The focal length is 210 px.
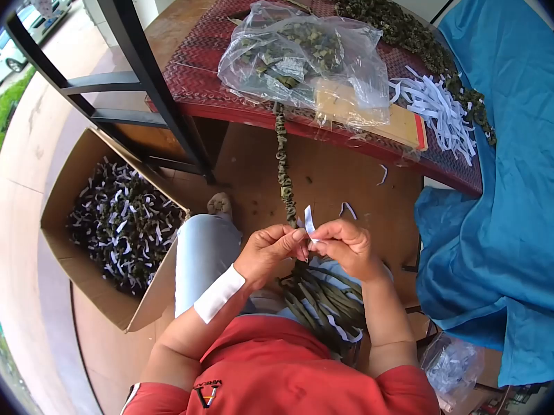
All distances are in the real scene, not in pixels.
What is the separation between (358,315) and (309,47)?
0.59 m

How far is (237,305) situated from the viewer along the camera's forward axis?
0.946 feet

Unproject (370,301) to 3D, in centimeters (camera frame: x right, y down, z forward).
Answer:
(14.9, 15.3, 29.7)

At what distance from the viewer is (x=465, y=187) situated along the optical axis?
38.9 centimetres

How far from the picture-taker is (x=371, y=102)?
0.30 meters

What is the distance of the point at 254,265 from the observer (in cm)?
27.7

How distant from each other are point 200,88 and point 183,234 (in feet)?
0.92

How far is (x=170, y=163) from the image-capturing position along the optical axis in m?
0.71

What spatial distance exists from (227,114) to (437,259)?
782 mm

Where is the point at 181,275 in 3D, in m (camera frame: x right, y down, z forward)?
(-0.195, 0.140, 0.392)

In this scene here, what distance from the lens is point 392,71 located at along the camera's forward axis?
15.43 inches

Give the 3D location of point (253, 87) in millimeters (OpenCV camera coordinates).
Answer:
(-41, -210, 329)

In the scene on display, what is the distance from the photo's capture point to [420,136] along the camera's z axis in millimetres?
353

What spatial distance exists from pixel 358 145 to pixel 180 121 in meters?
0.35

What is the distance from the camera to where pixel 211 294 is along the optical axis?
279mm

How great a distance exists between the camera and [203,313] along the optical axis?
0.878 feet

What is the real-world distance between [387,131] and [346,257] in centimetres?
25.1

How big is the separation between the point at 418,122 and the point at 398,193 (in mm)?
629
